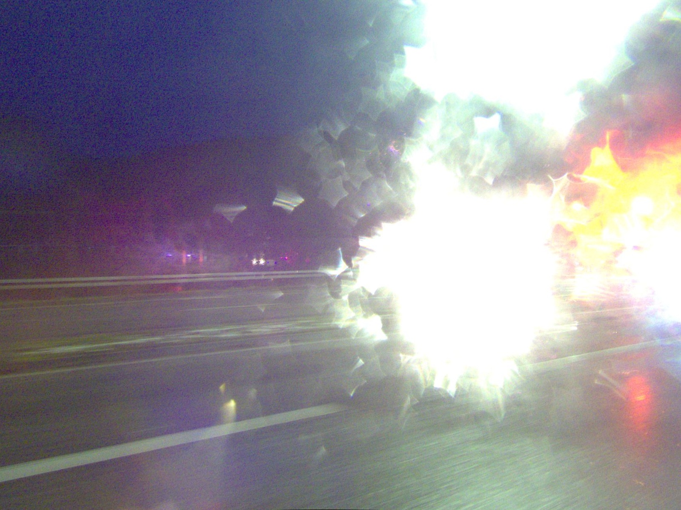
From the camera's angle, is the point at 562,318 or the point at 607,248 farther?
the point at 607,248

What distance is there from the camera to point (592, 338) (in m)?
7.66

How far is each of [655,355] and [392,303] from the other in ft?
18.3

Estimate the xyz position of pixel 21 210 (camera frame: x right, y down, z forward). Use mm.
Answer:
(-42875, -5711, 55215)

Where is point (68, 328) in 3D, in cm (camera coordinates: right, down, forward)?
(-523, 136, 790)

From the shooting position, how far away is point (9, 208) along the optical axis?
2148 inches

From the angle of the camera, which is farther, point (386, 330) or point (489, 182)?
point (489, 182)

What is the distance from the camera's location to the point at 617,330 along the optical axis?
28.8ft

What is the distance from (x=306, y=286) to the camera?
19365 mm

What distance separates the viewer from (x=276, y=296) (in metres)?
13.9

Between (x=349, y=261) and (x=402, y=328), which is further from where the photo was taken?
(x=349, y=261)

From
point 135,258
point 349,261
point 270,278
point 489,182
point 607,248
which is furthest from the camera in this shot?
point 607,248

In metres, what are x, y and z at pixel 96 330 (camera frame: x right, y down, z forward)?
(-4.73, 1.40, 7.98)

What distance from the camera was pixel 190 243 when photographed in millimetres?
21754

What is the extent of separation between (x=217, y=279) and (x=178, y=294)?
4704mm

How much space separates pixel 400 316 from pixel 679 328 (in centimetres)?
559

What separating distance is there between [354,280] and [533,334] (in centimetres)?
1495

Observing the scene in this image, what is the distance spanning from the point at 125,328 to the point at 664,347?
9.41 metres

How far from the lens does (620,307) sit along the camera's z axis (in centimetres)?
1203

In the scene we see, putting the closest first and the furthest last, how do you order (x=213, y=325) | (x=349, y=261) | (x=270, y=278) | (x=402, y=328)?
(x=213, y=325) → (x=402, y=328) → (x=270, y=278) → (x=349, y=261)

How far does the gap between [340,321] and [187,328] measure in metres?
2.88

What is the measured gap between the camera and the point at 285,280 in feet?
68.6

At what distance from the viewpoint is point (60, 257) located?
18491mm
